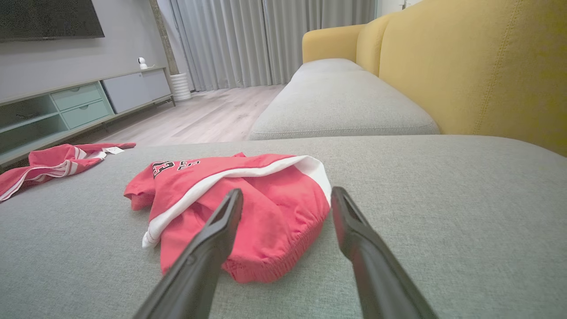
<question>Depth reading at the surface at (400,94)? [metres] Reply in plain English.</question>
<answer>Measured from the camera, the surface at (400,94) is 0.79 m away.</answer>
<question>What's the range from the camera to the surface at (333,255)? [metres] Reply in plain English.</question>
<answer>The surface at (333,255) appears at a camera distance of 0.20 m.</answer>
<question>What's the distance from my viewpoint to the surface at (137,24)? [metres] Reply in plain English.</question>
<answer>The surface at (137,24) has a depth from the camera of 2.66 m.</answer>
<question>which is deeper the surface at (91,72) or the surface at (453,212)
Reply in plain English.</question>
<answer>In this photo, of the surface at (91,72) and the surface at (453,212), the more distant one is the surface at (91,72).</answer>
